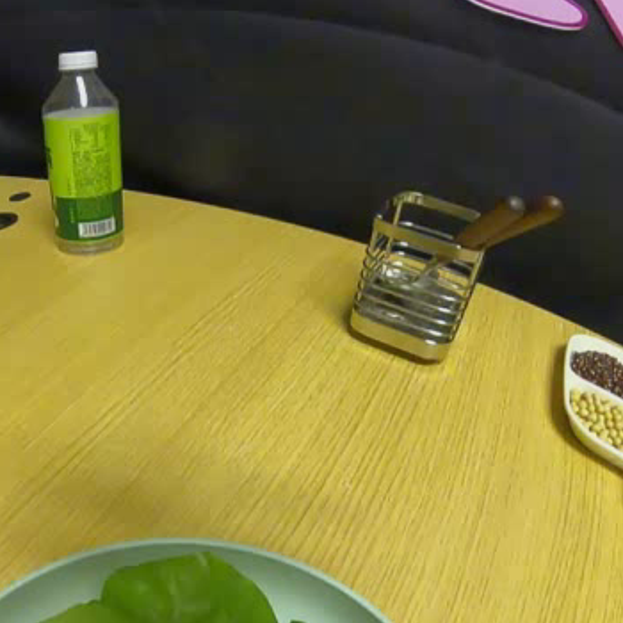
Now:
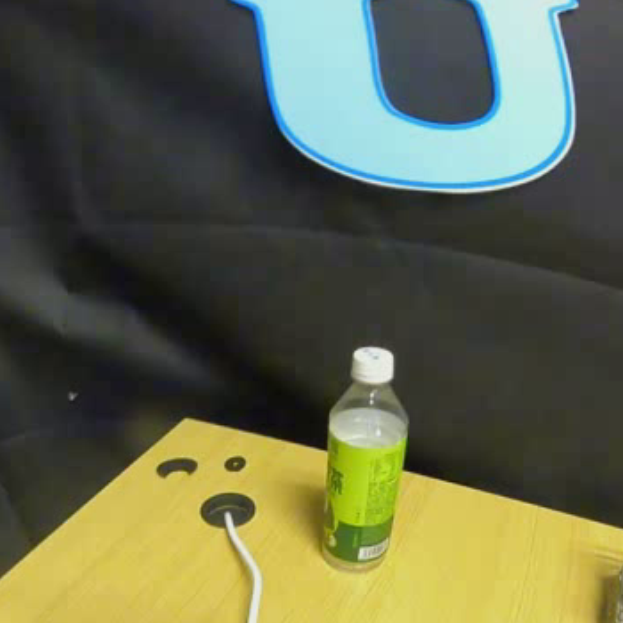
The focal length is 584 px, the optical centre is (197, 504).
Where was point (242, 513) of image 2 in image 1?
[1, 223]
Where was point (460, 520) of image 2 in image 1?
[216, 230]
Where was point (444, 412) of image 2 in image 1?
[224, 149]
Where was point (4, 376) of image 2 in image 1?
out of view
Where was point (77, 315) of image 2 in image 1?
out of view
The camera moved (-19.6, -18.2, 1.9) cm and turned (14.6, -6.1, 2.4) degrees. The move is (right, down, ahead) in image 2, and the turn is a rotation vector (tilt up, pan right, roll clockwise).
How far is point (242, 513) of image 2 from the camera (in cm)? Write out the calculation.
Match in image 1: (1, 223)
Lens distortion: too large to triangulate
Depth by eye: about 58.0 cm
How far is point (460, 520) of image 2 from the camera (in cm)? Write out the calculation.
Match in image 1: (216, 230)
Lens distortion: too large to triangulate
Depth by eye: about 54.4 cm
